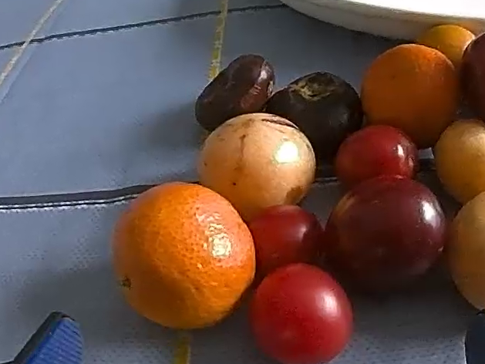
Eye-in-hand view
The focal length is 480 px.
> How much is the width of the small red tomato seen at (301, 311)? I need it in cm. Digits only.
3.0
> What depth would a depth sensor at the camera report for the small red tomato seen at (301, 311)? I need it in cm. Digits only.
13.2
